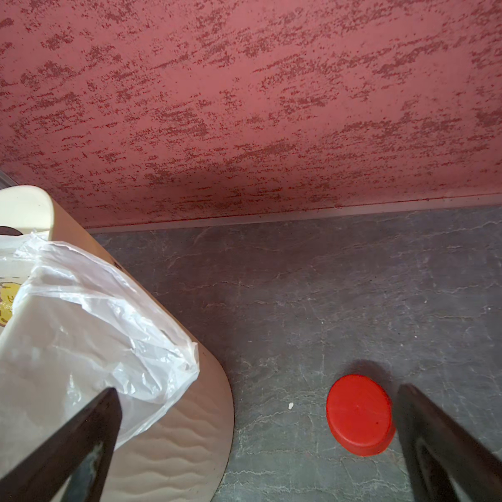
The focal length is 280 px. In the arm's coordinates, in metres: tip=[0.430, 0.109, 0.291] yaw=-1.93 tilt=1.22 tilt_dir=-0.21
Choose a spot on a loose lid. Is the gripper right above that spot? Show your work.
Loose lid: at (360, 415)
Going straight down, the gripper lands at: (355, 479)
Gap right in the image: about 0.018 m
Gap up in the image: about 0.045 m
Image right, in the arm's axes = (cos(yaw), sin(yaw)) = (cos(-1.93), sin(-1.93)) = (-0.352, -0.936)
Image up, in the arm's axes = (-sin(yaw), cos(yaw)) = (0.936, -0.352)
Move = gap right * image right + gap up * image up = 0.018 * (-0.352, -0.936) + 0.045 * (0.936, -0.352) = (0.036, -0.033) m
New position = tip + move = (0.430, 0.109) + (0.036, -0.033) = (0.466, 0.076) m
Length of the move = sqrt(0.036^2 + (-0.033)^2) = 0.049 m
Lined up (within 0.02 m)? 0.049 >= 0.02, so no
